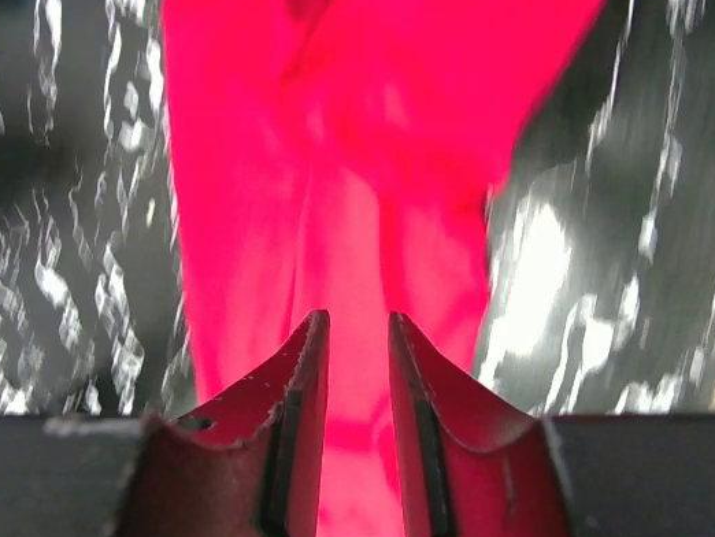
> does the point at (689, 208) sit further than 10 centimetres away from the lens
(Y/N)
Y.
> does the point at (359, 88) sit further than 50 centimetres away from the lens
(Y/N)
N.
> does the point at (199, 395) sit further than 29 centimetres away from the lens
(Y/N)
Y.
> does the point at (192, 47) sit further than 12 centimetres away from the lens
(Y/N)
Y.
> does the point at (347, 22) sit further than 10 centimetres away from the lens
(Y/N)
Y.
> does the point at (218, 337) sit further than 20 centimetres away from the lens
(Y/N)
Y.
